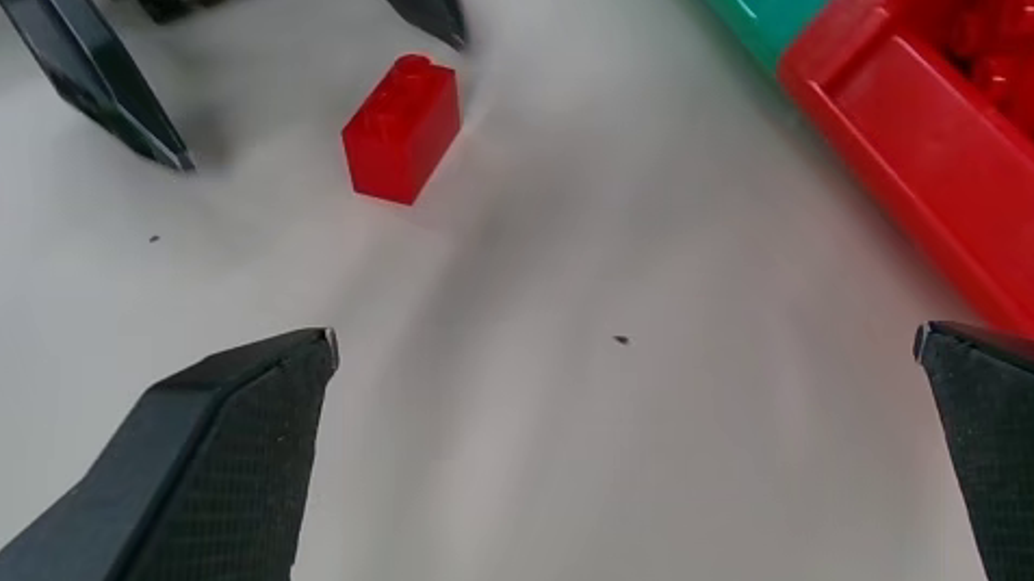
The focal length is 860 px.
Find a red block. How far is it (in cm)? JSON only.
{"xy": [408, 122], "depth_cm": 20.2}
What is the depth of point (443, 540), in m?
0.157
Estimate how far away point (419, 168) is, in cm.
21.0
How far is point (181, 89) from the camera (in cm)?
24.7
